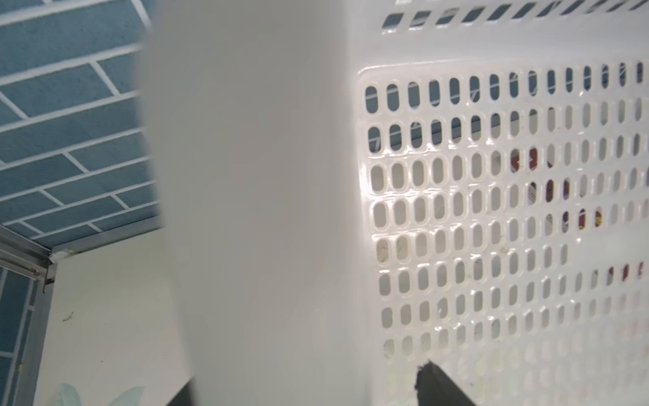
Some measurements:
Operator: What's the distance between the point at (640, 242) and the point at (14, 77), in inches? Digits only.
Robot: 19.7
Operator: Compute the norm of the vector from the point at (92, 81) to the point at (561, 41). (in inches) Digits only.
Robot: 14.5
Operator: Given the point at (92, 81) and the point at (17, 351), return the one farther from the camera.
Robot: point at (17, 351)
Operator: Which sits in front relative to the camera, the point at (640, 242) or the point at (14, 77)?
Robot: point at (640, 242)
